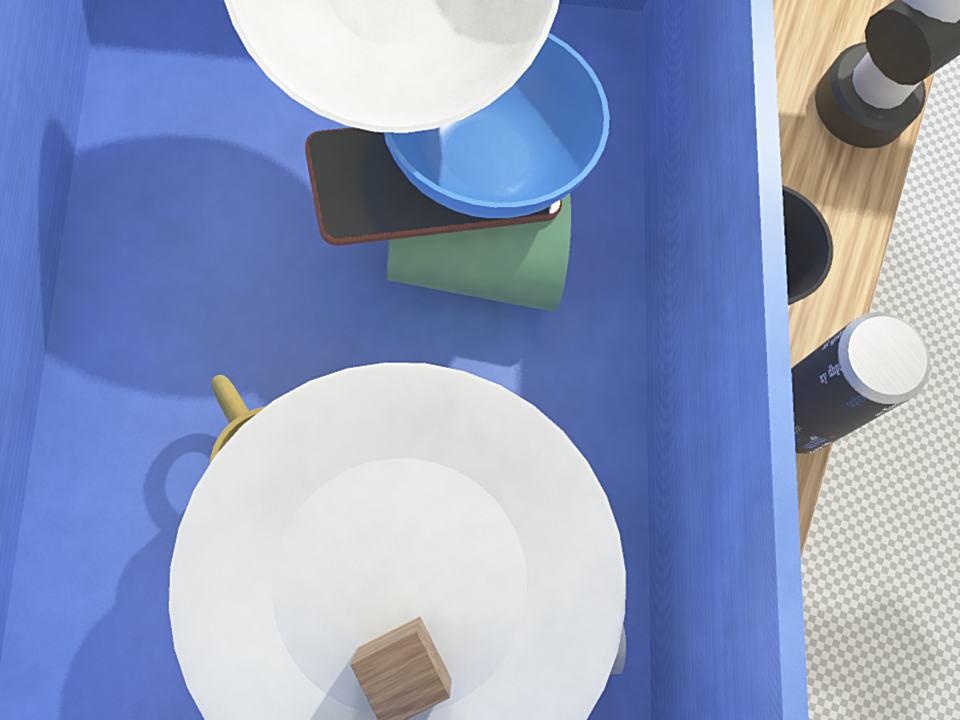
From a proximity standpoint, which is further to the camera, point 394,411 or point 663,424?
point 663,424

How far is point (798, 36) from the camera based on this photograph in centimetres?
86.4

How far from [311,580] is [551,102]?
30.4 centimetres

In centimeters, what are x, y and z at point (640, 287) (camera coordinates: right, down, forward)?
(10.7, -4.8, 78.7)

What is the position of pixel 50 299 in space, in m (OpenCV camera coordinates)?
(-0.265, -0.037, 0.730)

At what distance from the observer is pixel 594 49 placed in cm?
83.6

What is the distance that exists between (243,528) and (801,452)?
362 mm

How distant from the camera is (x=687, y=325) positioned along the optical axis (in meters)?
0.681

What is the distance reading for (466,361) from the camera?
0.757 m

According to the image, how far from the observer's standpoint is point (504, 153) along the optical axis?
688mm

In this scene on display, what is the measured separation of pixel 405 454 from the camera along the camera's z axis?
2.050ft

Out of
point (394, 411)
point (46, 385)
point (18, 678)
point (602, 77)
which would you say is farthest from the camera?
point (602, 77)

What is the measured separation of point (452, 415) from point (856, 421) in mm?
240

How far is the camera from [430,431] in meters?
0.622

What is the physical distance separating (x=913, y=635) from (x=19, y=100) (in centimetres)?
123.1

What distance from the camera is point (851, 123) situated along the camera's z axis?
0.816 m

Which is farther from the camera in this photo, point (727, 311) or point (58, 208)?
point (58, 208)
